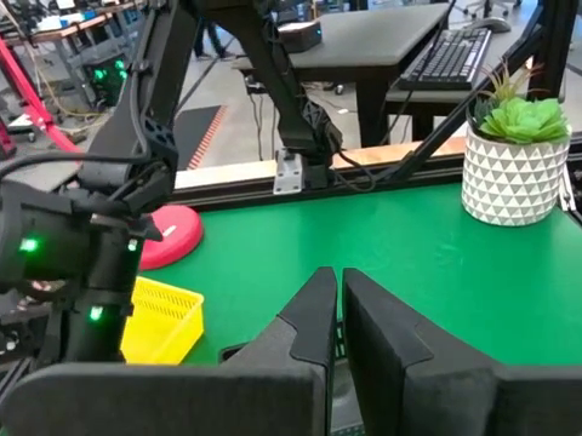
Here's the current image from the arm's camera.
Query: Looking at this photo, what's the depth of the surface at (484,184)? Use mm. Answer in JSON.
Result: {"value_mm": 542}
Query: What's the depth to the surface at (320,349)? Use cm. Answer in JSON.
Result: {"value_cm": 6}
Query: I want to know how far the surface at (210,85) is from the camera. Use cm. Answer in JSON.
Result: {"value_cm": 439}
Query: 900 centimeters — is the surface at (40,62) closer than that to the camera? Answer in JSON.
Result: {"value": true}
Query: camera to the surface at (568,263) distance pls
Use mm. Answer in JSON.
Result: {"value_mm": 478}
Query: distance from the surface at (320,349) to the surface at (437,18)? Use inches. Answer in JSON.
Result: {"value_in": 50}
